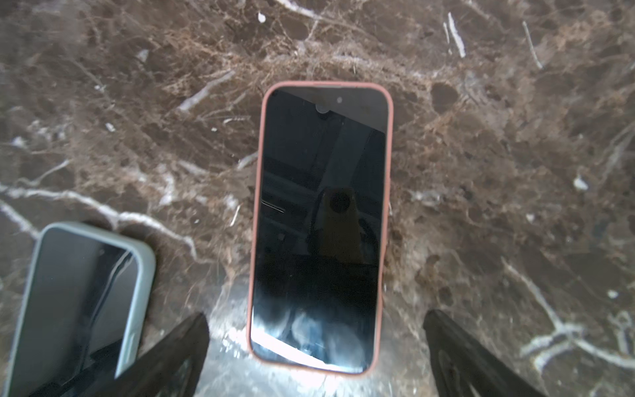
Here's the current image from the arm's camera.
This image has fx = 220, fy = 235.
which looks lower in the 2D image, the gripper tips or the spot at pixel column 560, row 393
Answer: the spot at pixel column 560, row 393
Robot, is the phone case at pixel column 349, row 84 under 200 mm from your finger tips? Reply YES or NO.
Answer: YES
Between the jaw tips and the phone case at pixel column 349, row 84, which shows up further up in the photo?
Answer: the phone case at pixel column 349, row 84
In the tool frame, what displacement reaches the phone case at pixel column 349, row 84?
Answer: 19 mm right; 85 mm up; 86 mm forward
